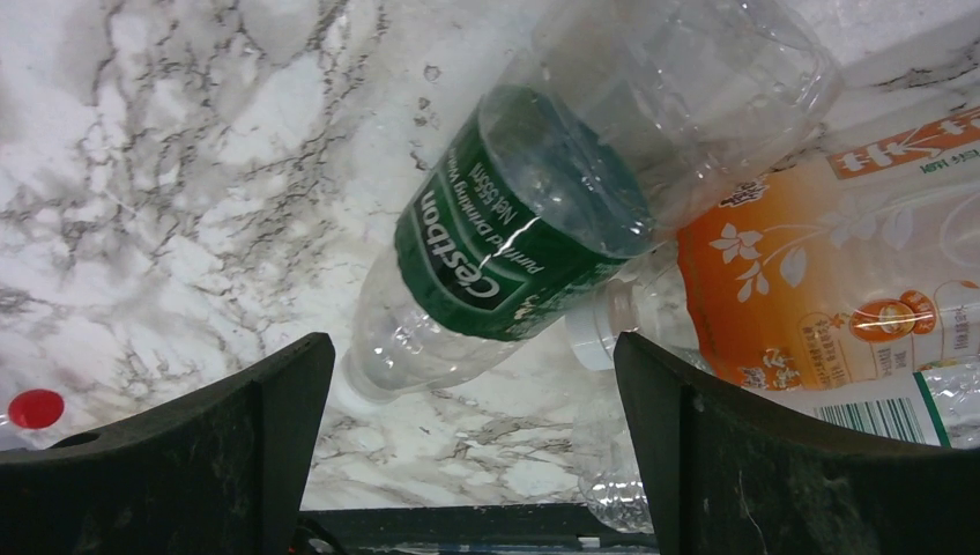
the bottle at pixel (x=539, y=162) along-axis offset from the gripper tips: 2 cm
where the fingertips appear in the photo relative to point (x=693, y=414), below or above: Above
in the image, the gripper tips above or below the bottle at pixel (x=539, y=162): Below
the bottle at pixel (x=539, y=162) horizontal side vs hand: Right
